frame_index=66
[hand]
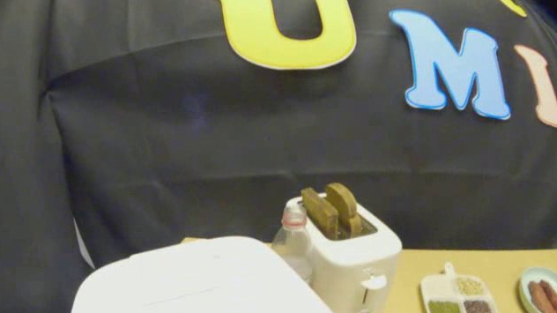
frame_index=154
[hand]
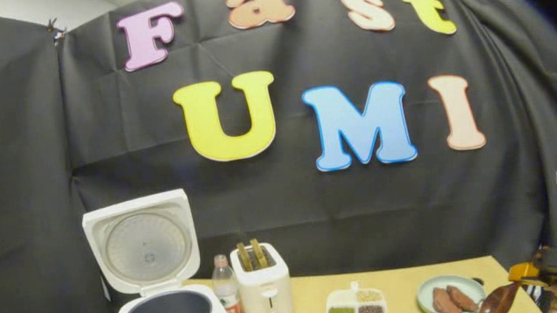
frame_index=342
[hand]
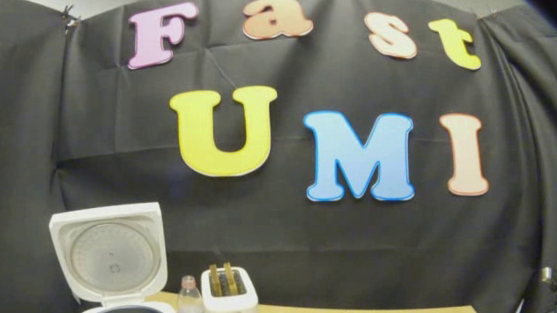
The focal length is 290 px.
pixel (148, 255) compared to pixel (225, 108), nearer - Pixel (148, 255).
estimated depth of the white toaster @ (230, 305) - 0.54 m.
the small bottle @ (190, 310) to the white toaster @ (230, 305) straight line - 0.10 m.
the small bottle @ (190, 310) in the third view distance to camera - 0.55 m.
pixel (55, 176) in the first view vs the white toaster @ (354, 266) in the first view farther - Pixel (55, 176) in the first view.
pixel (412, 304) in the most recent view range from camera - 0.84 m.
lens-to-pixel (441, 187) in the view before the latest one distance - 0.92 m.
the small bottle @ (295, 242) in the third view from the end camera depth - 0.38 m.
